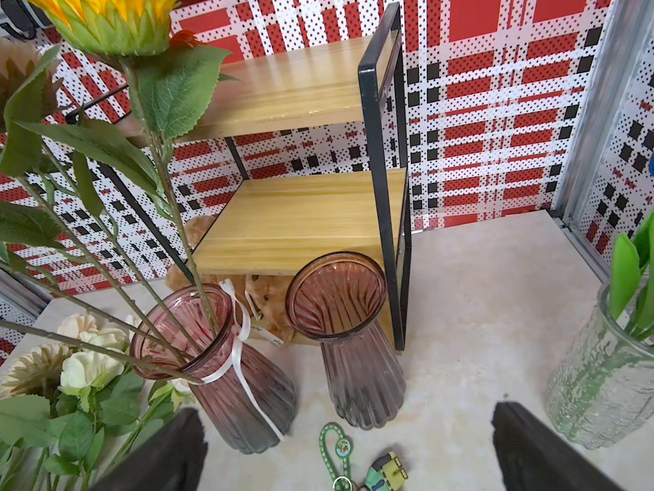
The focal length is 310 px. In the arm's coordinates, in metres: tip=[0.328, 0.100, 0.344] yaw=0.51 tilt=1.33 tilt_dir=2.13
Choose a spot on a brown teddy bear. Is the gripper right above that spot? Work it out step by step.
Brown teddy bear: pixel (266, 288)
Spot straight below the gripper: below the image
Gap right in the image ~ -0.171 m
Gap up in the image ~ 0.279 m
Image right, in the arm's axes = (cos(yaw), sin(yaw)) = (cos(0.51), sin(0.51)) = (0.873, 0.488)
Image up, in the arm's axes = (-sin(yaw), cos(yaw)) = (-0.488, 0.873)
Move = gap right * image right + gap up * image up = -0.171 * (0.873, 0.488) + 0.279 * (-0.488, 0.873) = (-0.285, 0.160) m
Goal = tip + move = (0.328, 0.100) + (-0.285, 0.160) = (0.043, 0.260) m
Length of the move = sqrt((-0.285)**2 + 0.160**2) = 0.327 m
Lined up (within 0.02 m)? 0.327 >= 0.02, so no
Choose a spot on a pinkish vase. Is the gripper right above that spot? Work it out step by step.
Pinkish vase: pixel (336, 296)
Spot straight below the gripper: below the image
Gap right in the image ~ -0.043 m
Gap up in the image ~ 0.182 m
Image right, in the arm's axes = (cos(yaw), sin(yaw)) = (cos(0.51), sin(0.51)) = (0.873, 0.488)
Image up, in the arm's axes = (-sin(yaw), cos(yaw)) = (-0.488, 0.873)
Move = gap right * image right + gap up * image up = -0.043 * (0.873, 0.488) + 0.182 * (-0.488, 0.873) = (-0.126, 0.138) m
Goal = tip + move = (0.328, 0.100) + (-0.126, 0.138) = (0.202, 0.238) m
Length of the move = sqrt((-0.126)**2 + 0.138**2) = 0.187 m
Lined up (within 0.02 m)? 0.187 >= 0.02, so no
